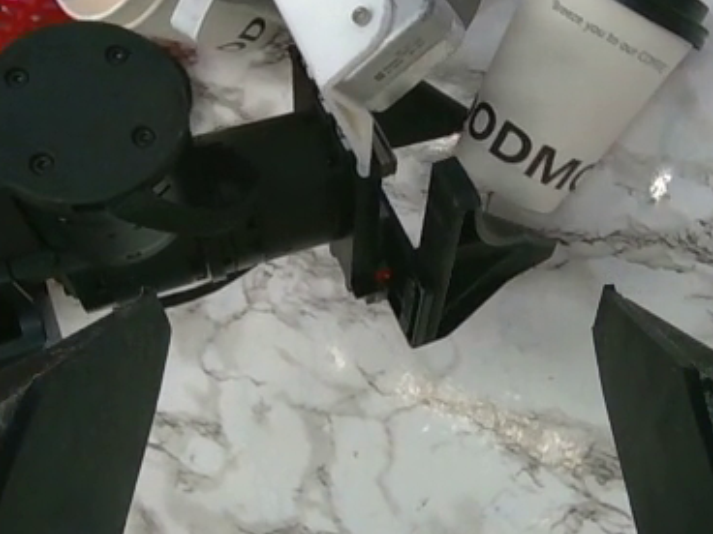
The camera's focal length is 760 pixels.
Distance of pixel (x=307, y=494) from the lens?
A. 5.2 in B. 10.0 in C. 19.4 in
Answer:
C. 19.4 in
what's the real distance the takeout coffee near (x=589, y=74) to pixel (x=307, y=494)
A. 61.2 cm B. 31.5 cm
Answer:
B. 31.5 cm
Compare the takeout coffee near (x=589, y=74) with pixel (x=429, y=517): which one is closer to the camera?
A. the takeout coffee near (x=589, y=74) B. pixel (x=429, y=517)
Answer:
A. the takeout coffee near (x=589, y=74)
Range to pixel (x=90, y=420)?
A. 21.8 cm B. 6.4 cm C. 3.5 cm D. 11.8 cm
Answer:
D. 11.8 cm
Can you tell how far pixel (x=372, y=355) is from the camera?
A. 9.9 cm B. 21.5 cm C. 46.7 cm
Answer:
C. 46.7 cm
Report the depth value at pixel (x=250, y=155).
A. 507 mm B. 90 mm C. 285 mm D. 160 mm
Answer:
C. 285 mm
